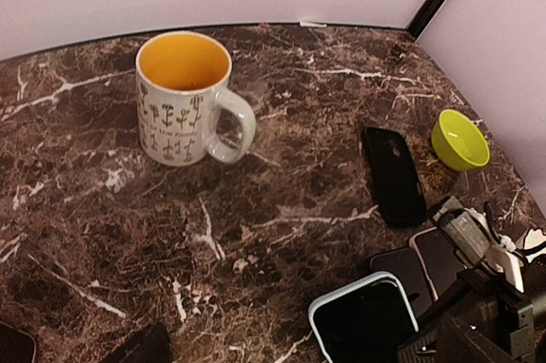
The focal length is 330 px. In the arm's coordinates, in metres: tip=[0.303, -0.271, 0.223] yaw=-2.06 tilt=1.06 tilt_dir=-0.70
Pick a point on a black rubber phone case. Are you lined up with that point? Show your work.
Black rubber phone case: at (398, 193)
Spot straight below the gripper: (219, 357)
Offset right in the image ~ 0.215 m
Offset up in the image ~ 0.209 m
Image right, in the arm's axes = (cos(yaw), sin(yaw)) = (cos(-2.06), sin(-2.06)) = (-0.470, -0.883)
Image up, in the arm's axes = (-sin(yaw), cos(yaw)) = (0.883, -0.470)
Move = offset right * image right + offset up * image up = 0.215 * (-0.470, -0.883) + 0.209 * (0.883, -0.470) = (0.083, -0.288) m
New position = tip + move = (0.303, -0.271) + (0.083, -0.288) = (0.386, -0.559) m
Length of the move = sqrt(0.083**2 + (-0.288)**2) = 0.300 m
Lined up (within 0.02 m)? 0.300 >= 0.02, so no
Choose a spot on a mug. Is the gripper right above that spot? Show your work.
Mug: at (183, 66)
Spot straight below the gripper: (219, 357)
Offset right in the image ~ -0.082 m
Offset up in the image ~ 0.256 m
Image right, in the arm's axes = (cos(yaw), sin(yaw)) = (cos(-2.06), sin(-2.06)) = (-0.470, -0.883)
Image up, in the arm's axes = (-sin(yaw), cos(yaw)) = (0.883, -0.470)
Move = offset right * image right + offset up * image up = -0.082 * (-0.470, -0.883) + 0.256 * (0.883, -0.470) = (0.265, -0.048) m
New position = tip + move = (0.303, -0.271) + (0.265, -0.048) = (0.568, -0.319) m
Length of the move = sqrt(0.265**2 + (-0.048)**2) = 0.269 m
Lined up (within 0.02 m)? 0.269 >= 0.02, so no
